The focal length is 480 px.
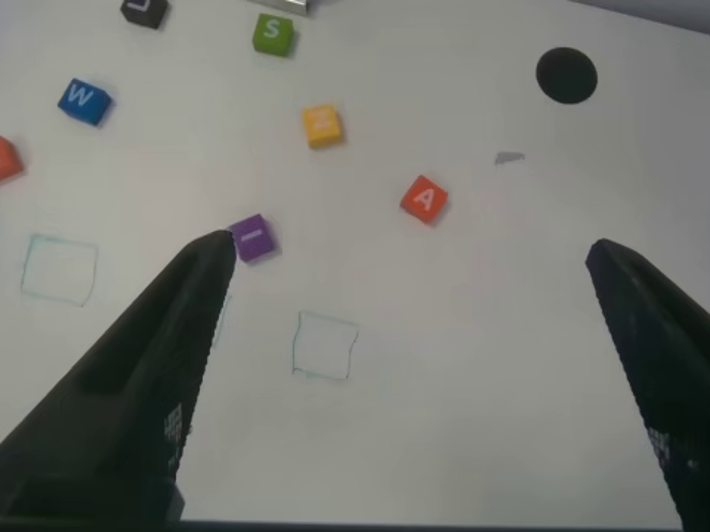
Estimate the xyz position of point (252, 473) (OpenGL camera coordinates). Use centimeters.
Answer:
(-8.0, -16.4, -37.8)

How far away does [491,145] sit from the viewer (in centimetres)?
43.4

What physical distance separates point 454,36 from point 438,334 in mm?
282

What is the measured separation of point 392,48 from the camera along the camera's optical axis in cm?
45.0

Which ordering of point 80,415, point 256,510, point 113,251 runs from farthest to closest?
point 113,251
point 256,510
point 80,415

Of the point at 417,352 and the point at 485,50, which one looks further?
the point at 485,50

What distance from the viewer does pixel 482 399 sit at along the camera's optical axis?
1.285 feet

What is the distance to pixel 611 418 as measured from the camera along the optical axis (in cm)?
39.0

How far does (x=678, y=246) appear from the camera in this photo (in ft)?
1.38

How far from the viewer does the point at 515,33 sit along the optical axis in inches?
17.93

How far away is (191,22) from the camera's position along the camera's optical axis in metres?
0.45

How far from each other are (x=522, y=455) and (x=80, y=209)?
42.4cm

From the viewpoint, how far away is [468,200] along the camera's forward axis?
42.4 centimetres

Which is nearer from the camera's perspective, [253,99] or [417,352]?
[417,352]

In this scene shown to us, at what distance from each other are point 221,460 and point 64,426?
13.24 inches

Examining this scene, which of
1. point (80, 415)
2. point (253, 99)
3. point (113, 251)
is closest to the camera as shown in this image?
point (80, 415)

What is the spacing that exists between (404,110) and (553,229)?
0.17 m

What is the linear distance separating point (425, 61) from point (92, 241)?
33.6cm

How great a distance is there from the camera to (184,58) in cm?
44.4

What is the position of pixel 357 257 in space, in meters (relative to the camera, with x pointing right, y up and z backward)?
(0.003, 0.007, -0.412)

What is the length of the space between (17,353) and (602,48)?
0.59 meters

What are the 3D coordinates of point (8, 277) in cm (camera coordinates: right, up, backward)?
(-28.6, -0.9, -40.5)

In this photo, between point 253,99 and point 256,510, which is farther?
point 253,99
